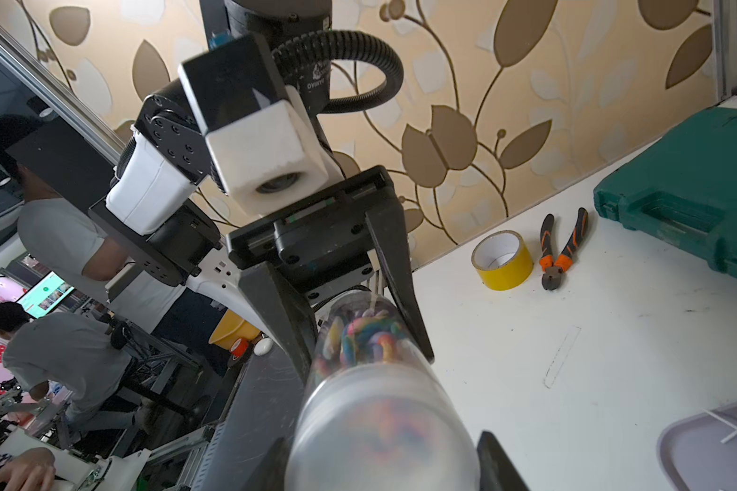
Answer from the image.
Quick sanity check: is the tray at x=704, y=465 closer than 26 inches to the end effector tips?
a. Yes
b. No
a
